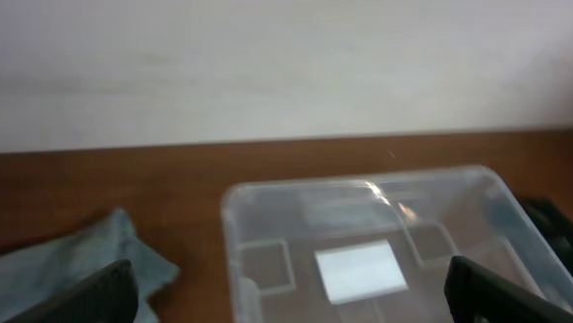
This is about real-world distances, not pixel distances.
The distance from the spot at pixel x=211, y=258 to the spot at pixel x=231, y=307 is 0.07 metres.
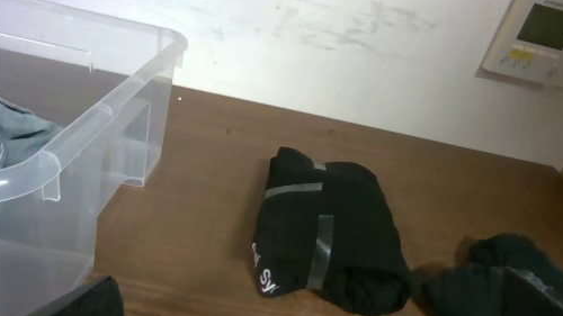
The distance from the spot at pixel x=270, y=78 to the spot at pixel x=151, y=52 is 0.25 metres.
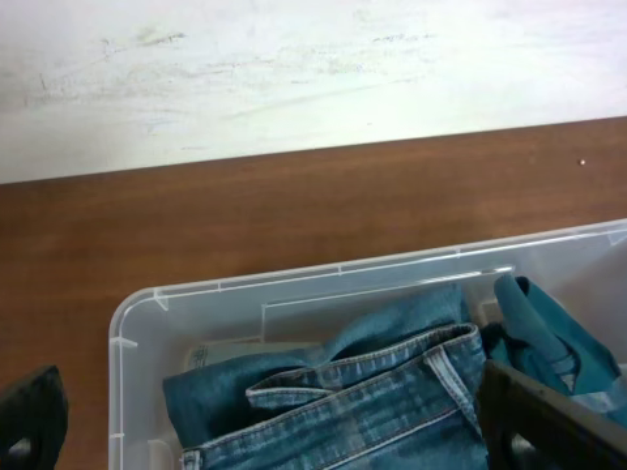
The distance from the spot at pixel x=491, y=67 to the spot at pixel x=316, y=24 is 0.18 metres.
